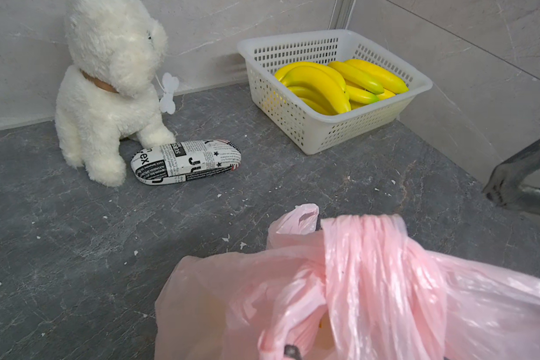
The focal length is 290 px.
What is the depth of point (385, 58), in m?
0.67
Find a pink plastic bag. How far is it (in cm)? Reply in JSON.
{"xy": [377, 305], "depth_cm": 9.1}
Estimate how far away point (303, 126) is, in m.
0.50
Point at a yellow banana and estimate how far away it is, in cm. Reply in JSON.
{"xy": [354, 75], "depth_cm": 60.9}
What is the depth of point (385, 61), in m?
0.67
